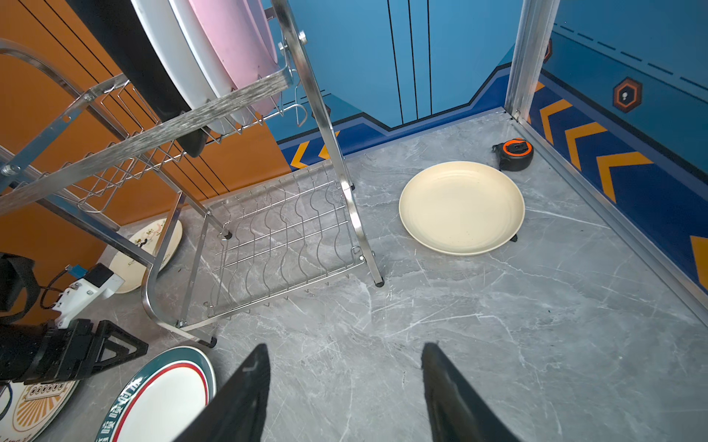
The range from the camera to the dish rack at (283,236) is 21 in.
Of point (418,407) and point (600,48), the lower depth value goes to point (418,407).
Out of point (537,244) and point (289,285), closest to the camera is point (537,244).
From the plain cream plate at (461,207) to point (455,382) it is 17 in.
